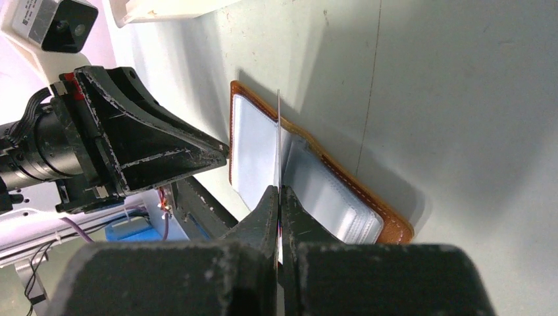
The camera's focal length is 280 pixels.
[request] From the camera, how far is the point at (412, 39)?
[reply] 10.3cm
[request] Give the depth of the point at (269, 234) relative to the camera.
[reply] 8.5cm
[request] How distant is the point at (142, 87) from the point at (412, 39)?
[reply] 22.6cm
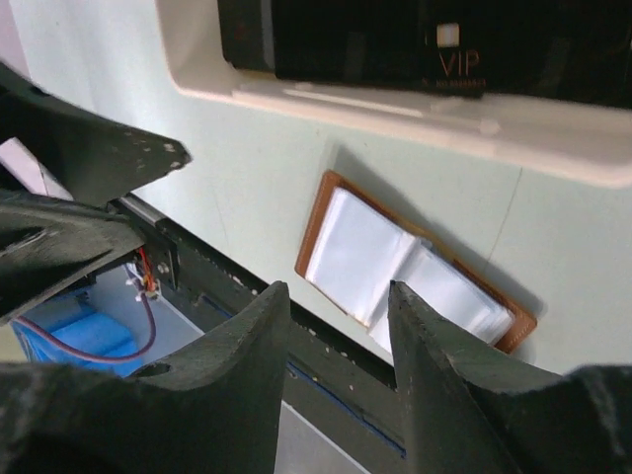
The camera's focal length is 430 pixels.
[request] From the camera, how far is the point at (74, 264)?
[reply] 17.4cm
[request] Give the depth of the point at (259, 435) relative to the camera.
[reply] 9.1cm
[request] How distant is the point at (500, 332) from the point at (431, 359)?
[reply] 18.3cm
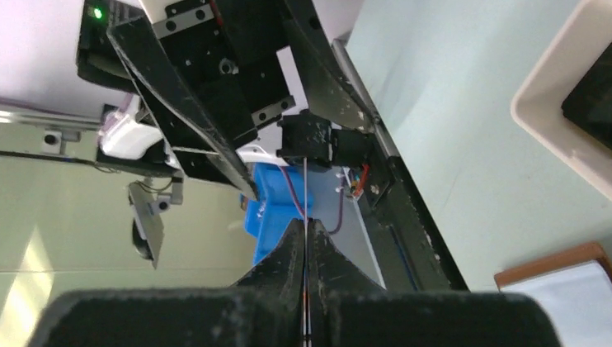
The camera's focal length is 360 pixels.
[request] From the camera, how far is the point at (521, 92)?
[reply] 26.6cm
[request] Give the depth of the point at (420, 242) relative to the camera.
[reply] 45.4cm
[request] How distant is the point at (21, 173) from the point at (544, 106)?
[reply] 156.7cm
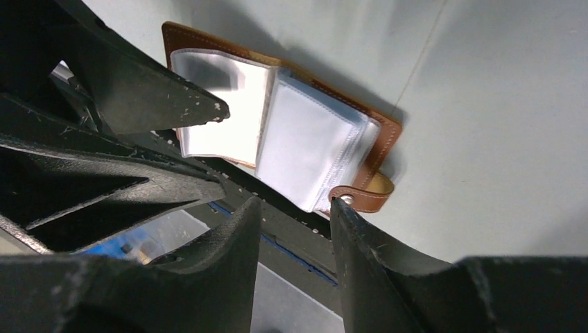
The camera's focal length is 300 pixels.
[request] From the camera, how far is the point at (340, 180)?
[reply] 19.5cm
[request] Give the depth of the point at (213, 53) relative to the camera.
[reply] 18.7cm
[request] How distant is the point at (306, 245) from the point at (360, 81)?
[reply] 17.7cm
